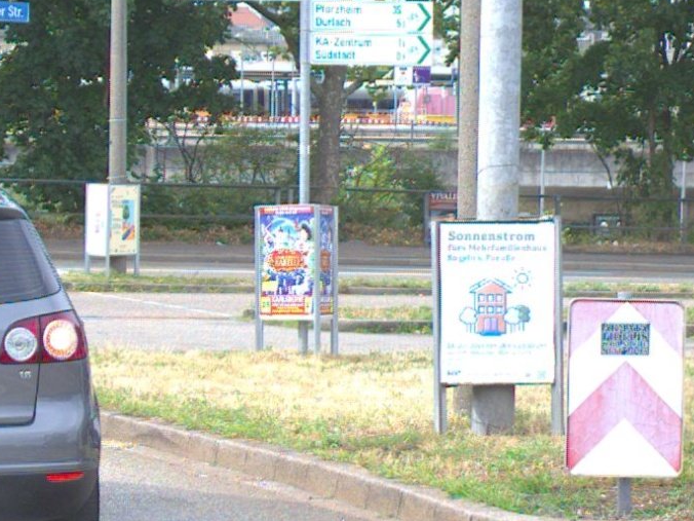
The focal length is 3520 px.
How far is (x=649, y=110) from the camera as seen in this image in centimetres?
6111

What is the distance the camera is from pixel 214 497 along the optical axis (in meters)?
17.5

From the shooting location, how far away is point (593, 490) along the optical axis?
1550cm

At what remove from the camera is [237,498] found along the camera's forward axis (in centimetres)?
1754

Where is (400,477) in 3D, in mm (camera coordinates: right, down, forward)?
(265, 1050, 17183)

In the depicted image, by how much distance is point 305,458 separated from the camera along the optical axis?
18.2 m

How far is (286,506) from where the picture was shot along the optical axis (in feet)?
56.4

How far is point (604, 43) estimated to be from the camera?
5891cm

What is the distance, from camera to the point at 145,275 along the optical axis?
43.7 meters

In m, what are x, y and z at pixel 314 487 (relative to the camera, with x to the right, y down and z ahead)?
(-0.16, 1.16, 18.01)

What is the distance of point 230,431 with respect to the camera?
1975 cm
